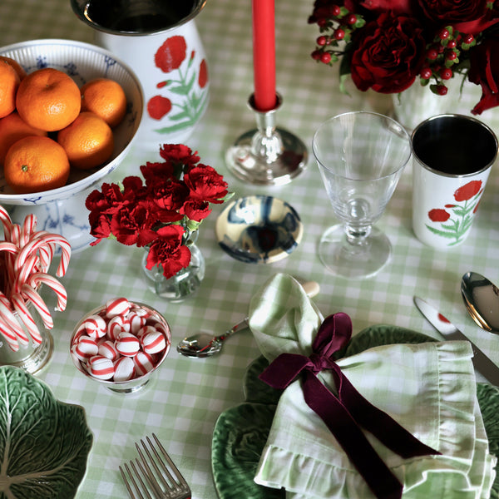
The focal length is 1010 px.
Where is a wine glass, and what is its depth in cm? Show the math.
Pixel: (359, 188)
Opposite edges: (353, 276), (364, 111)
Span in pixels = √((364 − 353)² + (276 − 111)²) = 165 px
Real span ≈ 14.1 cm
Depth = focal length × real span / span in pixels = 1010 × 14.1 / 165 = 86.3 cm
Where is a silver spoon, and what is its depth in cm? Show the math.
Pixel: (215, 343)
Opposite edges: (182, 354), (318, 286)
Span in pixels = √((318 − 182)² + (354 − 286)²) = 152 px
Real span ≈ 12.7 cm
Depth = focal length × real span / span in pixels = 1010 × 12.7 / 152 = 84.4 cm
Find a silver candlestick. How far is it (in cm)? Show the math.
Pixel: (267, 151)
Opposite edges: (253, 94), (273, 185)
Span in pixels = √((273 − 253)² + (185 − 94)²) = 93 px
Real span ≈ 8.9 cm
Depth = focal length × real span / span in pixels = 1010 × 8.9 / 93 = 96.7 cm
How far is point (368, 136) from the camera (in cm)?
85.3
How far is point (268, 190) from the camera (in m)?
0.946
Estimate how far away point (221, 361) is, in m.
0.831
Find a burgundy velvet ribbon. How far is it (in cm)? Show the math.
Pixel: (346, 408)
Opposite edges: (296, 353), (402, 488)
Span in pixels = √((402 − 296)² + (488 − 353)²) = 172 px
Real span ≈ 12.8 cm
Depth = focal length × real span / span in pixels = 1010 × 12.8 / 172 = 75.2 cm
